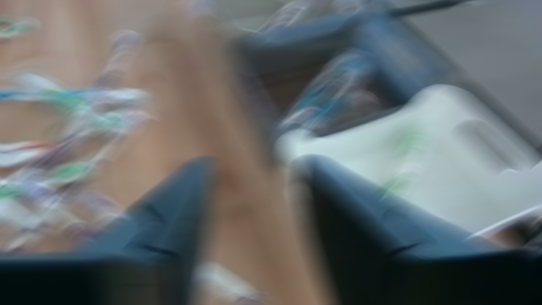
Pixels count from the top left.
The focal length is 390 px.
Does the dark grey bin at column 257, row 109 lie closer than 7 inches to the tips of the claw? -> No
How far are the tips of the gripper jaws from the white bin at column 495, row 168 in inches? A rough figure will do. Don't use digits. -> Thirteen inches
